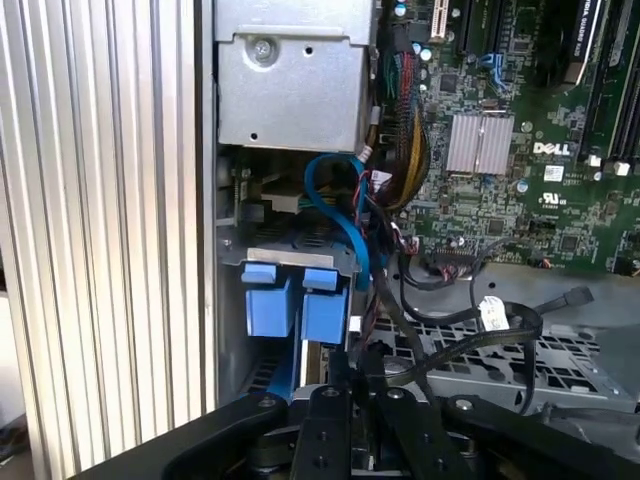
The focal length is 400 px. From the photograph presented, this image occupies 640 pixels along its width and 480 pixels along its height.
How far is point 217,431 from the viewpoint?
9.5 cm

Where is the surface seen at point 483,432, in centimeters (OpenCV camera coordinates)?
(4.0, 4.6, 9.6)

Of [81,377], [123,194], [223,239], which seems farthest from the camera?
[81,377]

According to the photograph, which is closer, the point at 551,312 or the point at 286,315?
the point at 286,315

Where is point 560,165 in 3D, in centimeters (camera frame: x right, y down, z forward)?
(18.1, -6.0, 29.6)

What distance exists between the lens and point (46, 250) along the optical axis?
0.395 meters

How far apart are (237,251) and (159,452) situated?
13.0 centimetres

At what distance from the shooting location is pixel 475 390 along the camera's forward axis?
0.265 metres

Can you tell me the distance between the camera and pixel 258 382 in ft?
0.940

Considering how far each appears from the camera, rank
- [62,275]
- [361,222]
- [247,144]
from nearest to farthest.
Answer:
[247,144] → [361,222] → [62,275]

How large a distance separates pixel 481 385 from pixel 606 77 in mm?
226

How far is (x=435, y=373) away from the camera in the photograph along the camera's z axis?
0.271 metres

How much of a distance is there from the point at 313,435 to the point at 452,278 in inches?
10.06

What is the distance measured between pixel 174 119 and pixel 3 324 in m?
0.404

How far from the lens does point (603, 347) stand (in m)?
0.289

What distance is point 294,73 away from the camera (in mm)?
168

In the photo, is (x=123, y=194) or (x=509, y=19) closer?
(x=509, y=19)

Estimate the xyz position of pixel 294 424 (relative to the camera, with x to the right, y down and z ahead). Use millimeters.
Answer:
(-7, 49, 108)

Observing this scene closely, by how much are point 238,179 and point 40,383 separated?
1.326 feet

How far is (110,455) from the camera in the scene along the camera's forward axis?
17.62 inches

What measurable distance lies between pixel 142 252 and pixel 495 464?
361 millimetres

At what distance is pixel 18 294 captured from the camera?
1.359ft
